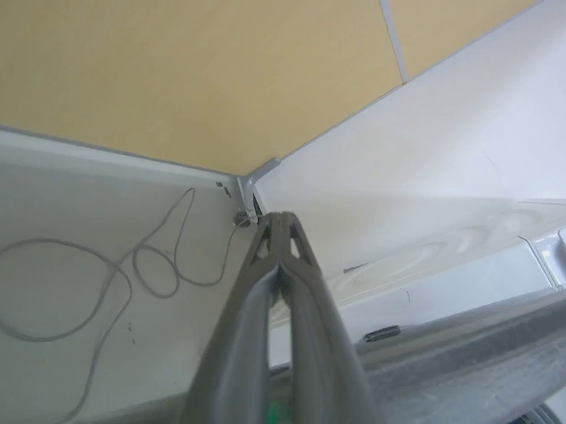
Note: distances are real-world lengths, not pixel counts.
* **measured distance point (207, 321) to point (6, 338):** 44 centimeters
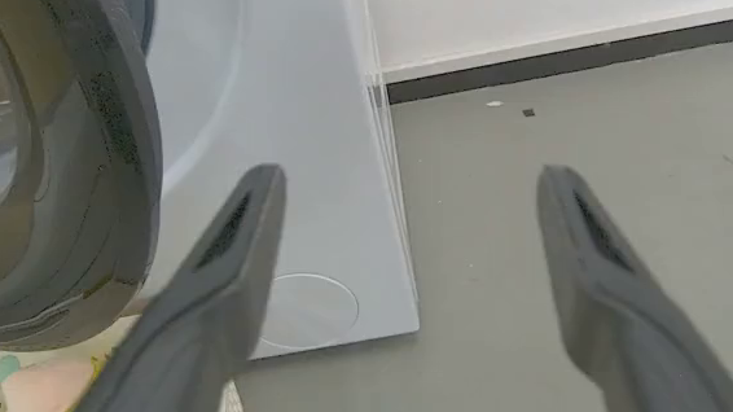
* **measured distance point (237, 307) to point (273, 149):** 45 centimeters
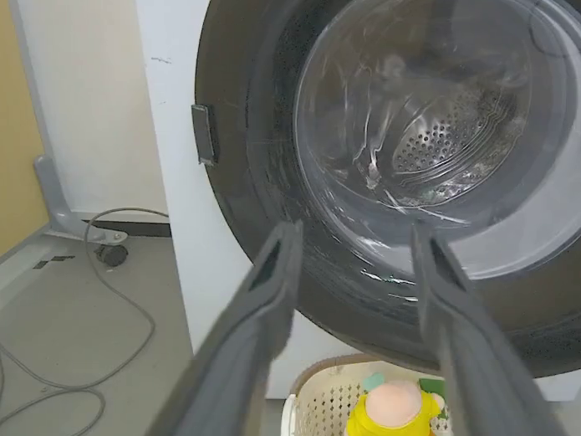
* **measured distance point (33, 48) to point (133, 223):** 48 centimeters
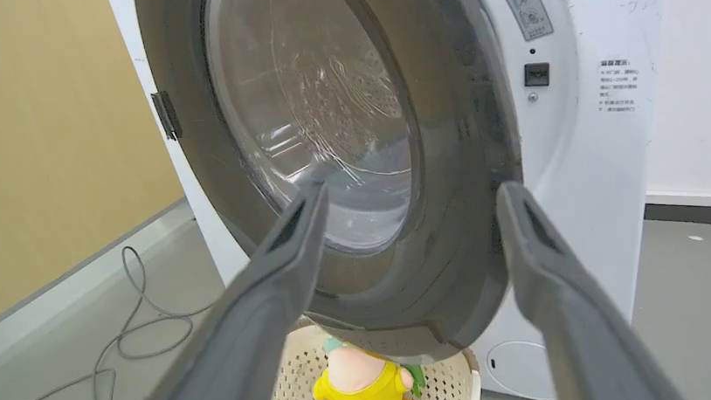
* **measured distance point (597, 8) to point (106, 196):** 120 centimeters
